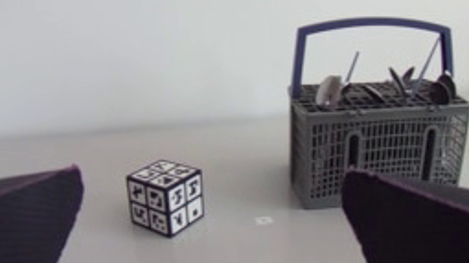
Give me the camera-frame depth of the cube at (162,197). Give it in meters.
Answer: 0.416 m
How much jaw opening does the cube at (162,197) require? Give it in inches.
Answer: 3.2 in
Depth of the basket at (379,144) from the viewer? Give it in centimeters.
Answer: 45.0 cm
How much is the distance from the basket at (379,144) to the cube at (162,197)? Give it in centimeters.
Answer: 25.1 cm
